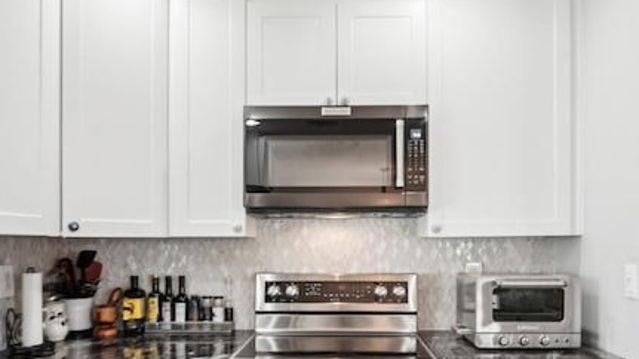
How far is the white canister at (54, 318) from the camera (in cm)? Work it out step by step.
Opposite edges: (55, 300), (55, 342)
Physical span ≈ 17.9 cm
Span in pixels = 342 - 300 = 42 px
Focal length ≈ 470 px
Distance from the camera = focal length * physical span / span in pixels = 470 * 17.9 / 42 = 200.3 cm
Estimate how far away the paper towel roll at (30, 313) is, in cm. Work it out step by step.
Opposite edges: (32, 270), (31, 347)
Physical span ≈ 29.6 cm
Span in pixels = sqrt((32 - 31)^2 + (347 - 270)^2) = 77 px
Distance from the camera = focal length * physical span / span in pixels = 470 * 29.6 / 77 = 180.7 cm
